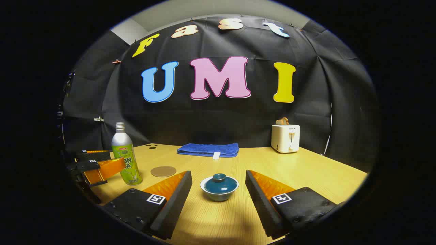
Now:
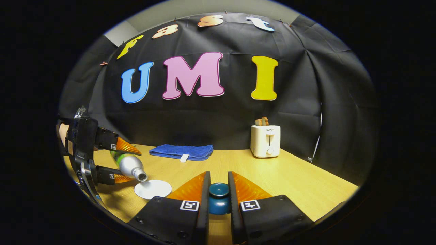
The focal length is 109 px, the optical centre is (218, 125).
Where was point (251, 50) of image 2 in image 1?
[272, 56]
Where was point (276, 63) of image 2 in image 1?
[294, 69]
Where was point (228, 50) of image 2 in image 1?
[251, 55]
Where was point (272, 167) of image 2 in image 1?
[295, 160]
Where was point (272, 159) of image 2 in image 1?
[293, 154]
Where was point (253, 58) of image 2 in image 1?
[275, 64]
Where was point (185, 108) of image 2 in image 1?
[212, 108]
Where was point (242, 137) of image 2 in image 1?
[263, 135]
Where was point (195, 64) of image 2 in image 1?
[222, 67]
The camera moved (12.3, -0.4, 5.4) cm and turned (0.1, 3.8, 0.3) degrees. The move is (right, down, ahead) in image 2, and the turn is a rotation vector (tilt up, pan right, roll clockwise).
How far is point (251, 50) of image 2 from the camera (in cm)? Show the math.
Same point in image 1: (272, 56)
Lens distortion: too large to triangulate
Depth by eye: about 50.5 cm
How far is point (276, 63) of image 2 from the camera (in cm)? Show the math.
Same point in image 1: (294, 69)
Lens distortion: too large to triangulate
Depth by eye: about 49.8 cm
